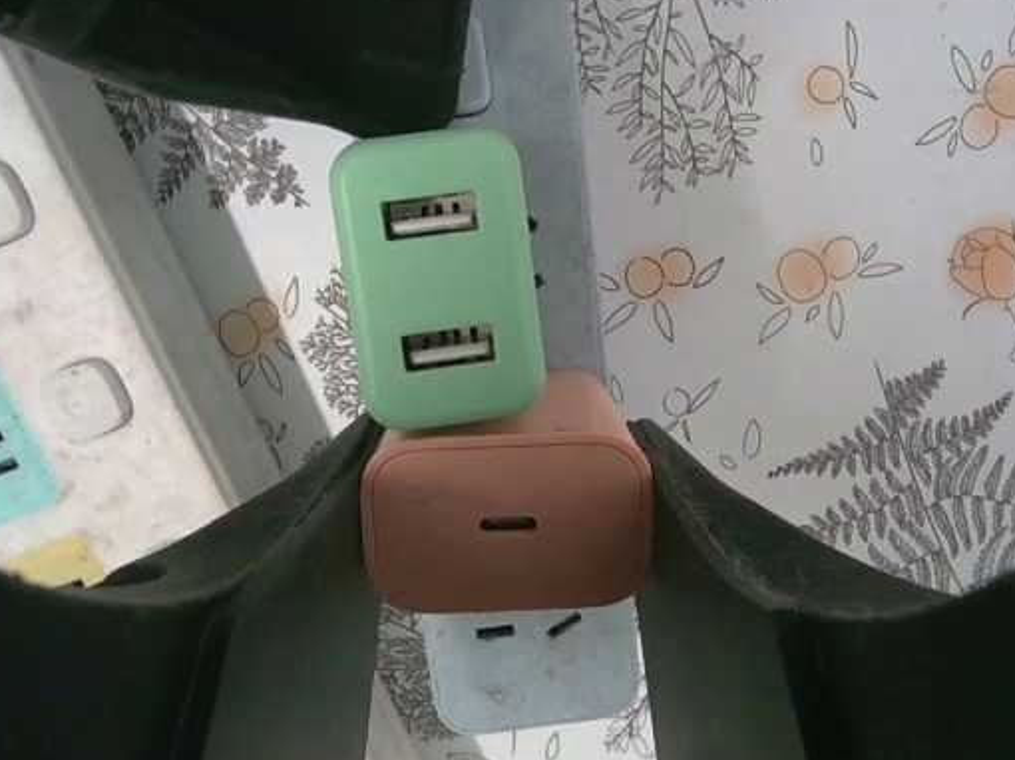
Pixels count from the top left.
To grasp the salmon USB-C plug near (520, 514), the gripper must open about 2.8 cm.
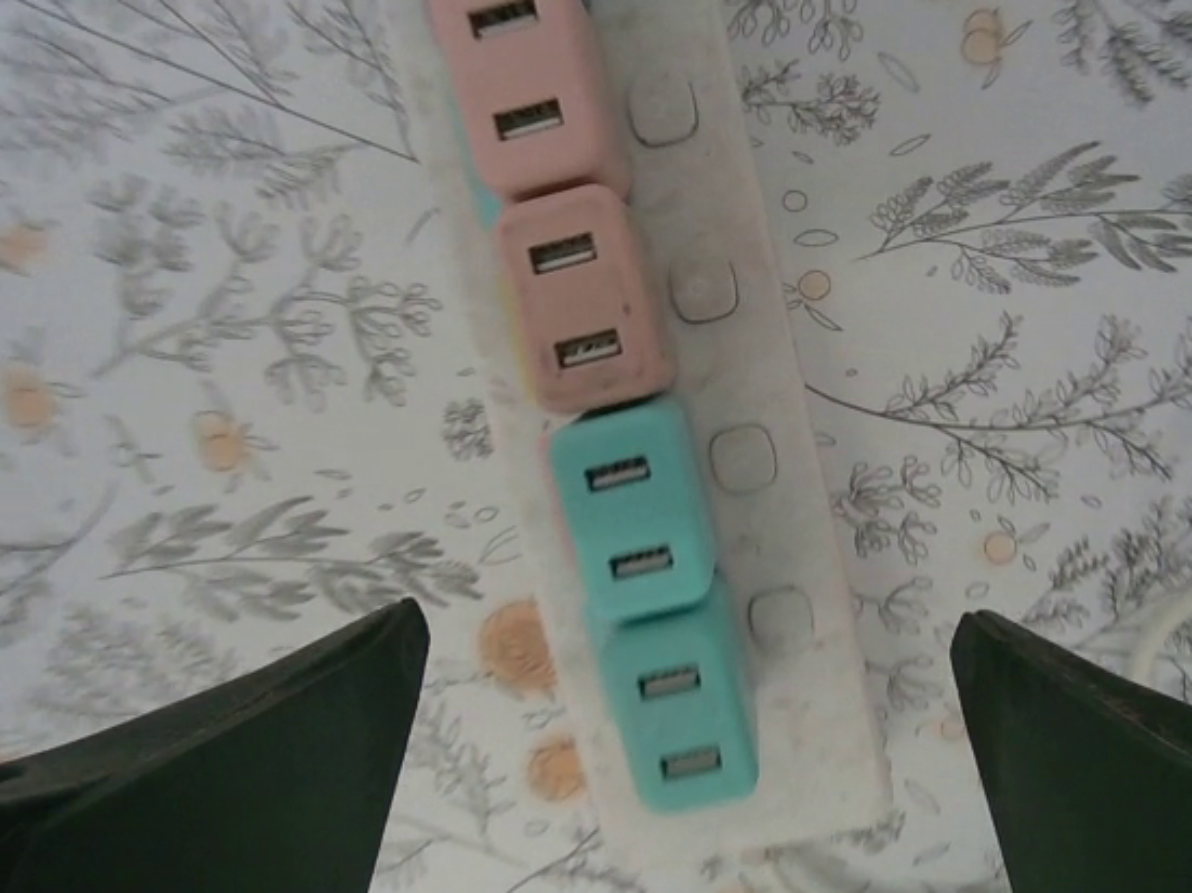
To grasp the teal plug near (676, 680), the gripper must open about 2.7 cm.
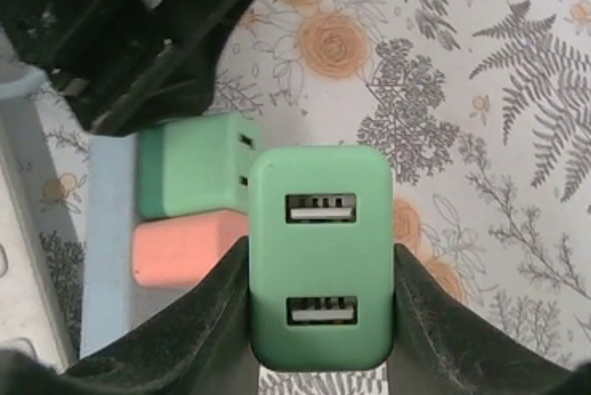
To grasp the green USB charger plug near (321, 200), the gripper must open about 2.5 cm.
